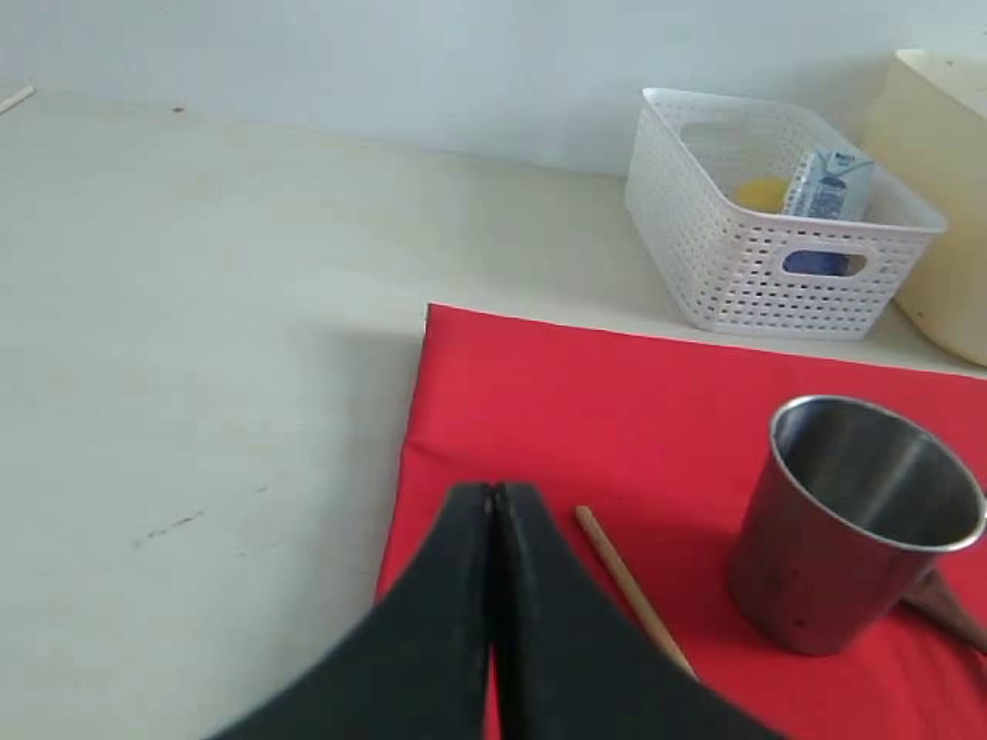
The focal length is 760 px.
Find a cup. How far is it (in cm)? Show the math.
Pixel: (861, 500)
Endpoints: (731, 592), (928, 433)
Span in pixels = sqrt((928 - 731)^2 + (592 - 433)^2) = 253 px
Physical span ≈ 10.0 cm
Depth = focal length * physical span / span in pixels = 760 * 10.0 / 253 = 30.0 cm
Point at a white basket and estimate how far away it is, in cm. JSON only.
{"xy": [717, 250], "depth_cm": 46.0}
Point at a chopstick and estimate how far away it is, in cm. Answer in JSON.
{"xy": [602, 543], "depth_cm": 32.6}
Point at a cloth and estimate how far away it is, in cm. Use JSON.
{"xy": [636, 427], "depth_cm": 38.9}
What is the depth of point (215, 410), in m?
0.37
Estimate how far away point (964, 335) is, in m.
0.50
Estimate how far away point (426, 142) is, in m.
0.66
